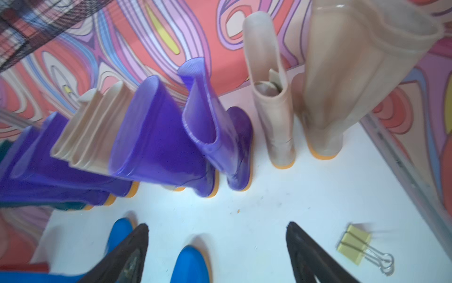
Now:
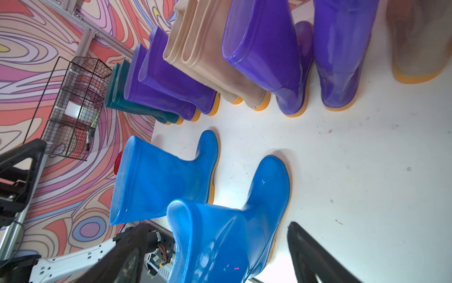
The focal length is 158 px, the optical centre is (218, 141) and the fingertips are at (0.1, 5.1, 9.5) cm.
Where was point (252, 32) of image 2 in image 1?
[139, 149]
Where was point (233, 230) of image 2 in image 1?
out of view
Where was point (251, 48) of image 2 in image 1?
[141, 162]
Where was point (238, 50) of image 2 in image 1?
[123, 167]
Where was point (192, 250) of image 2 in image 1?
out of view
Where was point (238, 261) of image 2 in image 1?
out of view
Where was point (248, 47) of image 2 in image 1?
[136, 162]
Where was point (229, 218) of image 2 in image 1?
out of view
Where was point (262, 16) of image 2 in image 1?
[152, 132]
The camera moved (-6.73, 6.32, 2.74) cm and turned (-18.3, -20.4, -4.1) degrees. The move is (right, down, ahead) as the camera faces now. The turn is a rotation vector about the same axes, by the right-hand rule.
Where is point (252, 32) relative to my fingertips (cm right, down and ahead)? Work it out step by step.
Same point in image 1: (139, 149)
Lens distortion: small, but non-square pixels can throw off triangulation
Depth ~ 20.6 cm
Right of the camera ~ 4.4 cm
Down from the camera ~ -13.2 cm
From the fingertips = (right, down, depth) - fingertips = (4.4, -13.2, 20.6) - (0.1, 5.1, 9.5) = (4.3, -18.3, 11.1) cm
Between the fingers? no
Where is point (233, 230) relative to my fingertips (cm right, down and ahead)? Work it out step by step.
Same point in image 1: out of view, so can't triangulate
Depth ~ 22.4 cm
Right of the camera ~ 2.1 cm
Down from the camera ~ 11.8 cm
From the fingertips = (right, down, depth) - fingertips = (2.1, 11.8, 22.4) - (0.1, 5.1, 9.5) = (2.0, 6.7, 12.9) cm
Between the fingers? no
